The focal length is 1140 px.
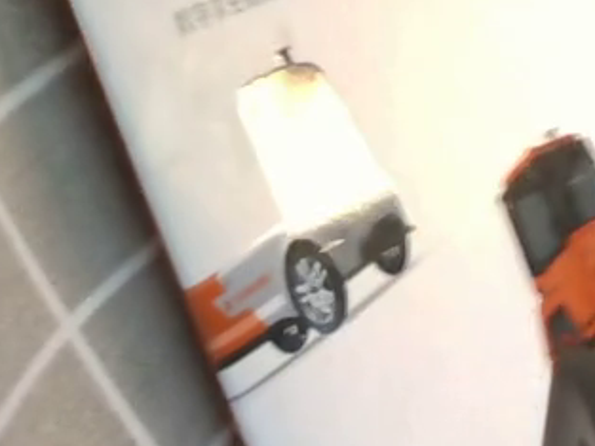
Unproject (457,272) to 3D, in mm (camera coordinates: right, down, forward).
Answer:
(40, 12, 296)

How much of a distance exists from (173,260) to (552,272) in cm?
12.7

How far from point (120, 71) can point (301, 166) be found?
2.02 inches

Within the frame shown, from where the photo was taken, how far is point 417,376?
27.8 cm

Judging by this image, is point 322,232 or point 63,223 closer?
point 63,223

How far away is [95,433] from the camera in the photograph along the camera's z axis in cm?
22.3

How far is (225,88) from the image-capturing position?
0.828 feet

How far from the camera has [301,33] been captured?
0.273 metres

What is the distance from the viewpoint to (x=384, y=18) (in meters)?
0.298

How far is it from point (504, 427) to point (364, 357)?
0.162 ft

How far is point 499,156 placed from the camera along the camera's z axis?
31.7 centimetres

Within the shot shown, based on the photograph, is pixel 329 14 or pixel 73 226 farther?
pixel 329 14

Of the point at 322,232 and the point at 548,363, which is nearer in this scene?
the point at 322,232

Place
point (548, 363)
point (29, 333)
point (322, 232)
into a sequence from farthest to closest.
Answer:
1. point (548, 363)
2. point (322, 232)
3. point (29, 333)

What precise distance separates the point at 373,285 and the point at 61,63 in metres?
0.092

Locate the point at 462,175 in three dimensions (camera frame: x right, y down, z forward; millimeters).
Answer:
(43, -13, 305)

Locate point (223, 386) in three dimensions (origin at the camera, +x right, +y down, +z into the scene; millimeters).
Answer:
(-15, 33, 237)

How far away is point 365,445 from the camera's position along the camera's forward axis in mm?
263

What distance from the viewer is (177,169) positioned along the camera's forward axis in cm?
24.0

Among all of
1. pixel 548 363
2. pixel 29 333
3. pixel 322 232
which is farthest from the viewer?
pixel 548 363

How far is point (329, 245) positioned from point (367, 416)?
0.129ft

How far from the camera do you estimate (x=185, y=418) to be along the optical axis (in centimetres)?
23.7

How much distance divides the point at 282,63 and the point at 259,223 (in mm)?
40
